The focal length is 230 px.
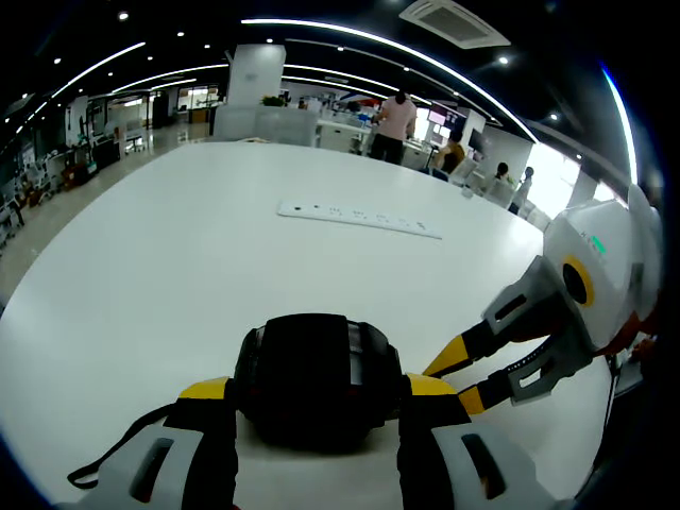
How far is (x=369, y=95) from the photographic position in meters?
4.596

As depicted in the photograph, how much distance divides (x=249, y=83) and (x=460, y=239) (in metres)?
5.191

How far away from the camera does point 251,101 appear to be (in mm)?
3553

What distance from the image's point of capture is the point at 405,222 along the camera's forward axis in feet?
1.294

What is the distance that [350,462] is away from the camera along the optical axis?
10.7 centimetres

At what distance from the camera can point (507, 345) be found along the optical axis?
20.6 centimetres

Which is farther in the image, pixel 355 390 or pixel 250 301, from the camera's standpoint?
pixel 250 301

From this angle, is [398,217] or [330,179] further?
[330,179]

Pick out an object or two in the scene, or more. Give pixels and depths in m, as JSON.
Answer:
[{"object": "black tape measure", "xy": [313, 367], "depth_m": 0.075}]

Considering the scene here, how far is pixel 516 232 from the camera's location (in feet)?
2.140

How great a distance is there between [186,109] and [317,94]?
11.229 ft

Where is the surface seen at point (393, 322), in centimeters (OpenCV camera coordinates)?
(6.5, 5.1, 20.9)

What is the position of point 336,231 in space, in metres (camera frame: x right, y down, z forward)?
(0.013, -0.055, 0.316)

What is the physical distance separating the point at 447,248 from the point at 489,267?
10.0cm

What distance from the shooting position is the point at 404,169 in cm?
81.1

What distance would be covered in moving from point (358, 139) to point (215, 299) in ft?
11.816

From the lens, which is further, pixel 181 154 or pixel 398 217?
pixel 181 154

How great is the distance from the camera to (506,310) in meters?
0.124
